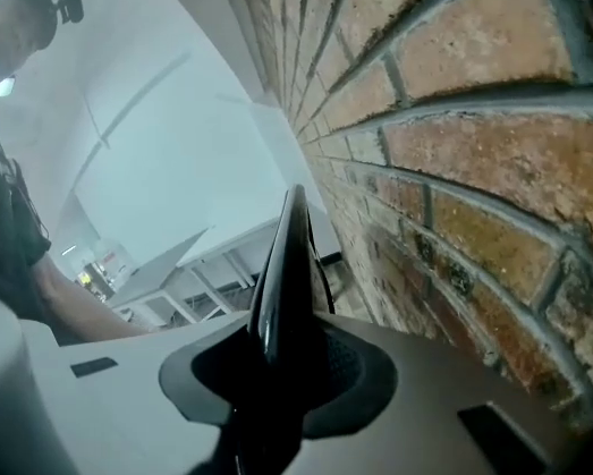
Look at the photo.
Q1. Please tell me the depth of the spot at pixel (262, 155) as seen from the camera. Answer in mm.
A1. 1090 millimetres.

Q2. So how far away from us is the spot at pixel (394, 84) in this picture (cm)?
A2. 9.5 centimetres.

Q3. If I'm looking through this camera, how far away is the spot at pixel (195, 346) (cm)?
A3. 6.1 centimetres.

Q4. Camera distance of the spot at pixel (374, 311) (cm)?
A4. 75.3 centimetres.

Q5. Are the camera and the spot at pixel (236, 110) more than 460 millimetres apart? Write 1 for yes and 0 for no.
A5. 1

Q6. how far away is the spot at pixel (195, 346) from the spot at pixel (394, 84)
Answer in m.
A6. 0.208 metres.

